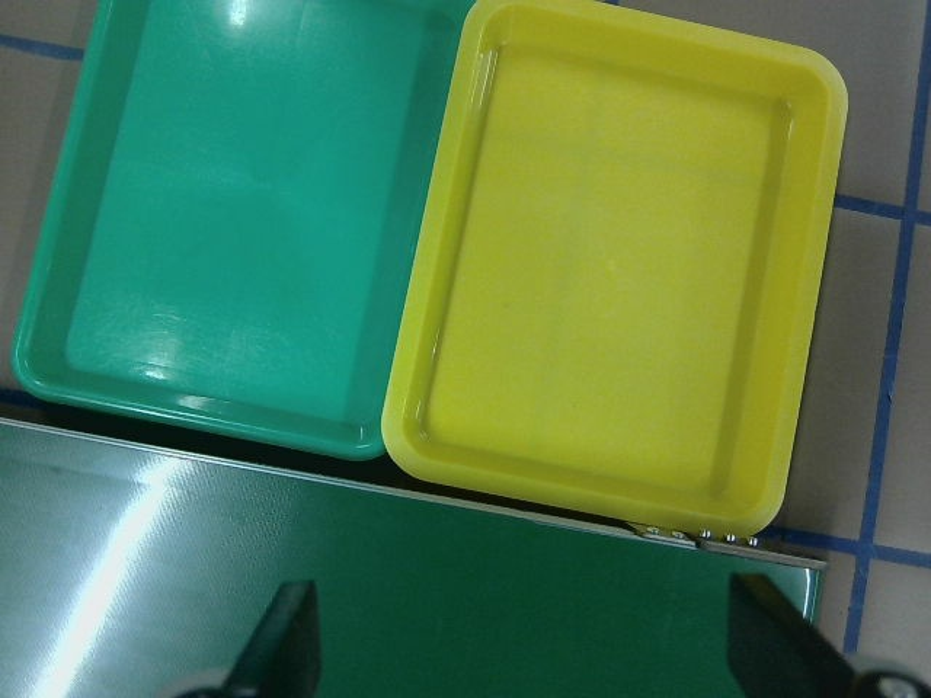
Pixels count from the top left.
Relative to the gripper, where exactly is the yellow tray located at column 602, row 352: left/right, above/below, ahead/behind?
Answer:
0.078m right, 0.022m up, 0.304m forward.
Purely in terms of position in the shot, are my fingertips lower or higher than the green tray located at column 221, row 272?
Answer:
Lower.
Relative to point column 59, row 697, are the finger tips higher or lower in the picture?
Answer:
Higher.
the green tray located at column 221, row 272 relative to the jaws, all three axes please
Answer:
0.179m left, 0.076m up, 0.304m forward.
